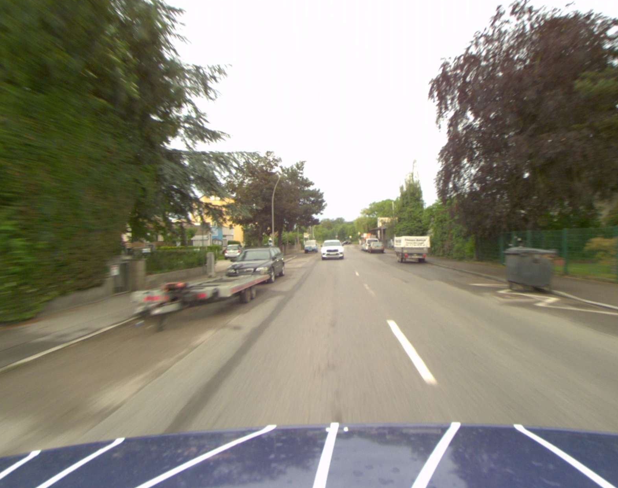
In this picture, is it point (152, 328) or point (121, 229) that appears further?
point (121, 229)

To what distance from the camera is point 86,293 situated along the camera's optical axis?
981 cm

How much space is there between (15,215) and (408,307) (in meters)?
8.45

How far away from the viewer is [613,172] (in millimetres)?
13347

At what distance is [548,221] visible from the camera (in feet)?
62.0

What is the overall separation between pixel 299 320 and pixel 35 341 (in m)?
4.85

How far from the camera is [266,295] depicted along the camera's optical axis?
11.6 meters

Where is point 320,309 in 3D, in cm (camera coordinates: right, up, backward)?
(35, -159, -872)

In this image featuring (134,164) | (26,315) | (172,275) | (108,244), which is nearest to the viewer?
(26,315)

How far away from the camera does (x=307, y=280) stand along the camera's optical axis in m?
15.4

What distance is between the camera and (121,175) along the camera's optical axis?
33.4 ft

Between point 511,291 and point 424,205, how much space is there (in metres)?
32.0

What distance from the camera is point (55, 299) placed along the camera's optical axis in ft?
28.3

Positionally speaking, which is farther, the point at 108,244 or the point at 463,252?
the point at 463,252

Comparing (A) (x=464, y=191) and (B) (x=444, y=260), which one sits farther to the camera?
(B) (x=444, y=260)

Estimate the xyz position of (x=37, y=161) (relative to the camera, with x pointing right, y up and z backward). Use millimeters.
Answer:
(-5306, 1639, -7535)

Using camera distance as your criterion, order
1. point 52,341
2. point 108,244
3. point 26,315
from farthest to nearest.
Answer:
point 108,244 > point 26,315 > point 52,341

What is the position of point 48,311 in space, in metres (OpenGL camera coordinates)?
(-5.80, -1.52, -8.57)

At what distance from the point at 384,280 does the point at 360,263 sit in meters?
10.3

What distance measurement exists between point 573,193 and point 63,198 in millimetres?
18188

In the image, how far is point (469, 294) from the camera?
1033 cm

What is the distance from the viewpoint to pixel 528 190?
639 inches

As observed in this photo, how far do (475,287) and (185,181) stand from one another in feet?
36.1
